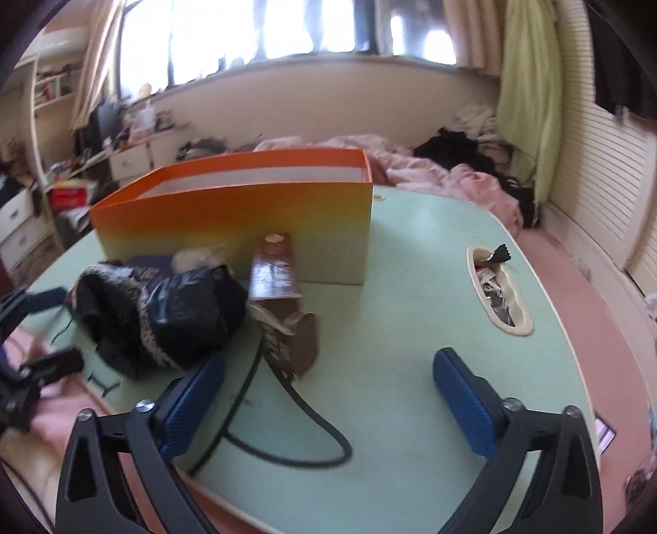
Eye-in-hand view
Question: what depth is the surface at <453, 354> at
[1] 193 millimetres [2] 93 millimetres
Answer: 2

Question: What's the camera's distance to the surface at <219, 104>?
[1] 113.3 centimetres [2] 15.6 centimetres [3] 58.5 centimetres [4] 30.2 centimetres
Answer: 1

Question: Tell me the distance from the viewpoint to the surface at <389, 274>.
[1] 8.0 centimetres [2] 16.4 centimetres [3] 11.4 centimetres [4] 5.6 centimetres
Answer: 2

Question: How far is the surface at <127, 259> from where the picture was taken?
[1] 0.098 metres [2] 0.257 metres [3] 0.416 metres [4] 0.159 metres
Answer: 4

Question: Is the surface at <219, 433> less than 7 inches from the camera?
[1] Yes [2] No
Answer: 1

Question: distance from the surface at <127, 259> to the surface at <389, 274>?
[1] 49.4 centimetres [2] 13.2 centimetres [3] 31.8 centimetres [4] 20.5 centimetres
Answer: 4

